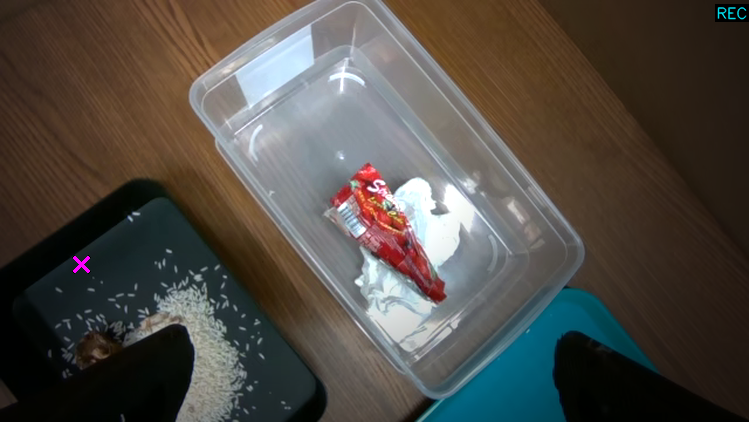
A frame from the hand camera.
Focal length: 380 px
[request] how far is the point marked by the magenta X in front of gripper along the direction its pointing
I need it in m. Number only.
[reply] 0.225
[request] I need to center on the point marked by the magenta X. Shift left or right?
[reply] left
